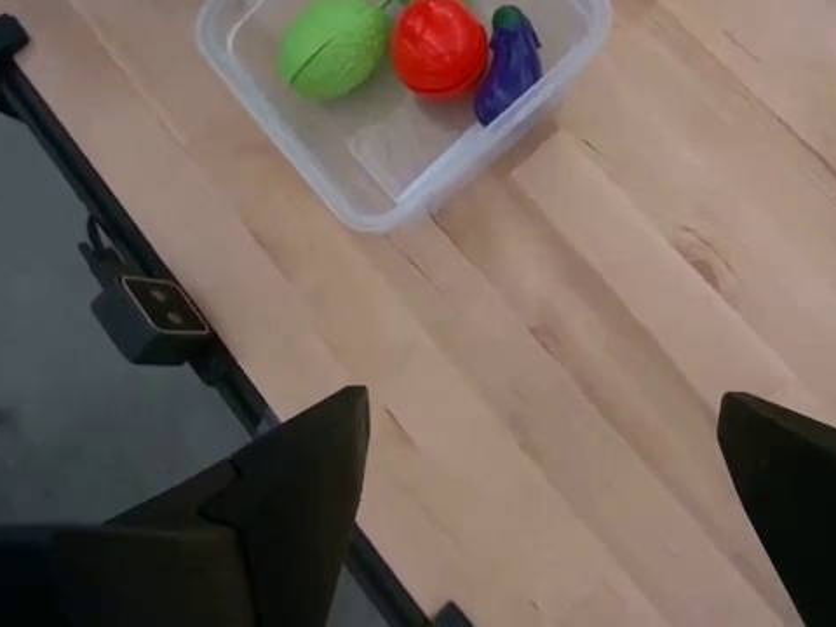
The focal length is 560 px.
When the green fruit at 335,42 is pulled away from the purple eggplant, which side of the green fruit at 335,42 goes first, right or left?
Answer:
left
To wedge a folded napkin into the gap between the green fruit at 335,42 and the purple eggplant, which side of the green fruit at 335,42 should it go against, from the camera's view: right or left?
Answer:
right
